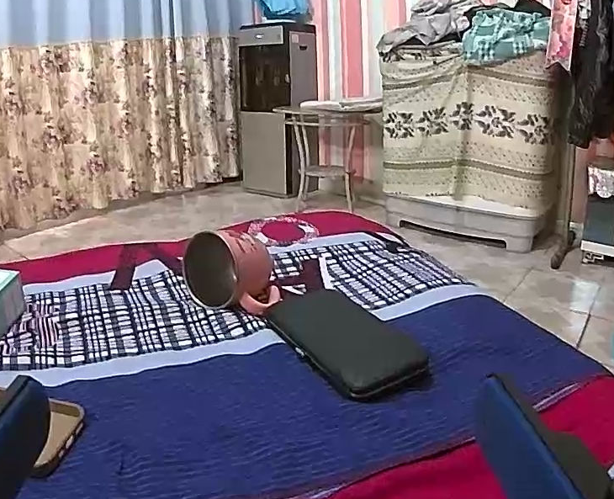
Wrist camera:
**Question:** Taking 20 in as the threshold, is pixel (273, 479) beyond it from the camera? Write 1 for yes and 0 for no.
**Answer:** 0

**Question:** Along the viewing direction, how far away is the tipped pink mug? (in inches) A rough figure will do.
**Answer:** 20 in

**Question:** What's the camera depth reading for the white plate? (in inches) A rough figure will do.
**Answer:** I'd need a view that shows the white plate, and this one doesn't.

